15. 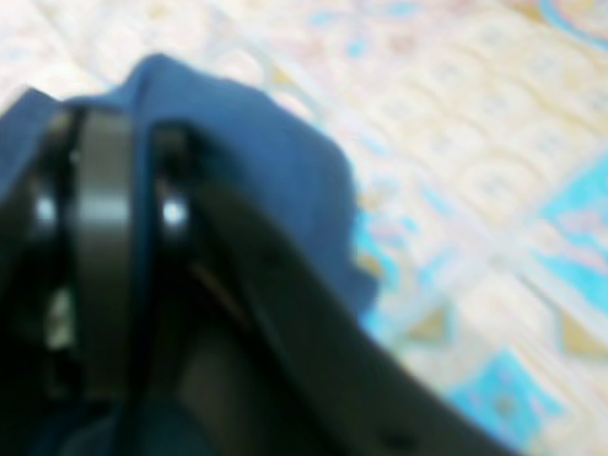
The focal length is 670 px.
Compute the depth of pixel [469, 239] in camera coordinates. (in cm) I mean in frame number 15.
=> 29.9
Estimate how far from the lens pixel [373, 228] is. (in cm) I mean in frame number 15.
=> 30.9
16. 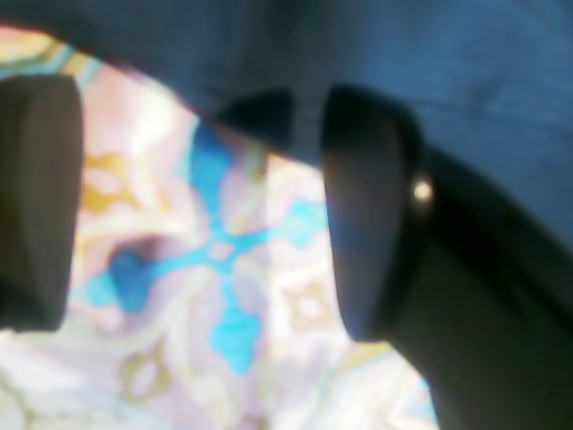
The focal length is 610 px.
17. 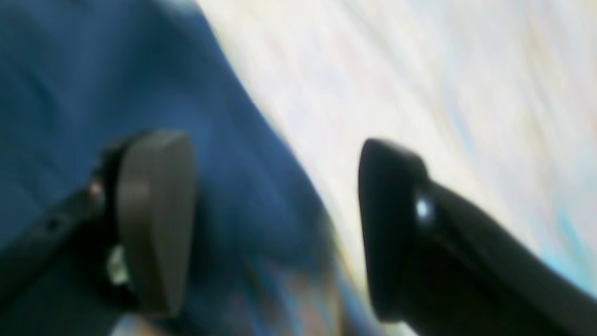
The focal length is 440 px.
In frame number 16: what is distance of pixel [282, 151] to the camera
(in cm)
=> 14.1
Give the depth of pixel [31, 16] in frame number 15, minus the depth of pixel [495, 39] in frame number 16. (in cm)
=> 27.8
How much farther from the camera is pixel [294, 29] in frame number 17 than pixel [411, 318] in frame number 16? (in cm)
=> 20.6
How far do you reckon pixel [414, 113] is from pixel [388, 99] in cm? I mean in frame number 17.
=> 1.8
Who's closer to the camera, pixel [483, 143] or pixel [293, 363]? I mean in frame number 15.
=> pixel [293, 363]
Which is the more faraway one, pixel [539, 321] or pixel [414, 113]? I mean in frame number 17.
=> pixel [414, 113]
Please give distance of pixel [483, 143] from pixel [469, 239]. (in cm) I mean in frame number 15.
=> 4.7
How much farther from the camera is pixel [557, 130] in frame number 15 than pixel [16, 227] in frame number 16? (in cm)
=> 23.7
